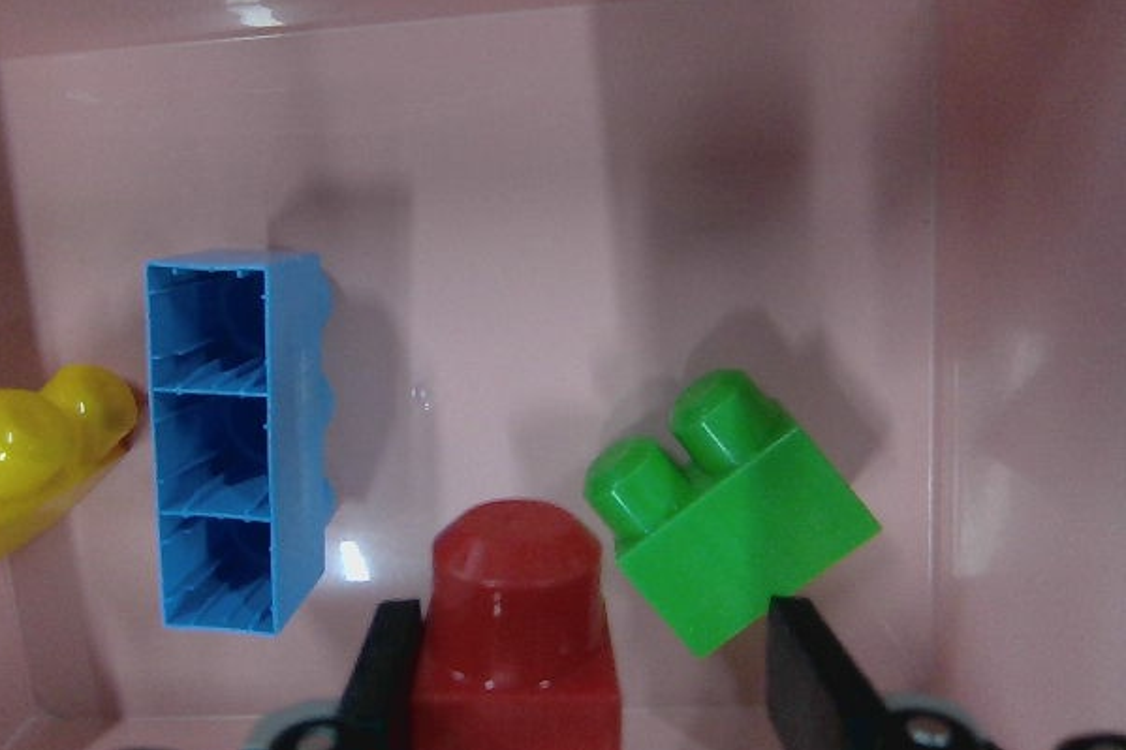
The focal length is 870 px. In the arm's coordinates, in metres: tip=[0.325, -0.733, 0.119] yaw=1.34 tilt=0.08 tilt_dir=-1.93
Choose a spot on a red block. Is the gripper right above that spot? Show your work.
Red block: at (517, 692)
Where the gripper would land: (592, 641)
Gap right in the picture ≈ -0.011 m
Gap up in the picture ≈ 0.000 m
Picture right, in the arm's axes = (cos(yaw), sin(yaw)) = (cos(1.34), sin(1.34)) = (0.229, 0.973)
Picture up, in the arm's axes = (-sin(yaw), cos(yaw)) = (-0.973, 0.229)
Move = gap right · picture right + gap up · picture up = -0.011 · (0.229, 0.973) + 0.000 · (-0.973, 0.229) = (-0.003, -0.011) m
Target = tip + move = (0.325, -0.733) + (-0.003, -0.011) = (0.322, -0.744) m
Length of the move = √((-0.003)² + (-0.011)²) = 0.011 m
Lined up (within 0.02 m)? 0.011 < 0.02, so yes
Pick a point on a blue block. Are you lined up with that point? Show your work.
Blue block: at (237, 391)
Where the gripper would land: (592, 641)
Gap right in the picture ≈ -0.087 m
Gap up in the picture ≈ 0.038 m
Picture right, in the arm's axes = (cos(yaw), sin(yaw)) = (cos(1.34), sin(1.34)) = (0.229, 0.973)
Picture up, in the arm's axes = (-sin(yaw), cos(yaw)) = (-0.973, 0.229)
Move = gap right · picture right + gap up · picture up = -0.087 · (0.229, 0.973) + 0.038 · (-0.973, 0.229) = (-0.057, -0.076) m
Target = tip + move = (0.325, -0.733) + (-0.057, -0.076) = (0.268, -0.809) m
Length of the move = √((-0.057)² + (-0.076)²) = 0.095 m
Lined up (within 0.02 m)? 0.095 ≥ 0.02, so no
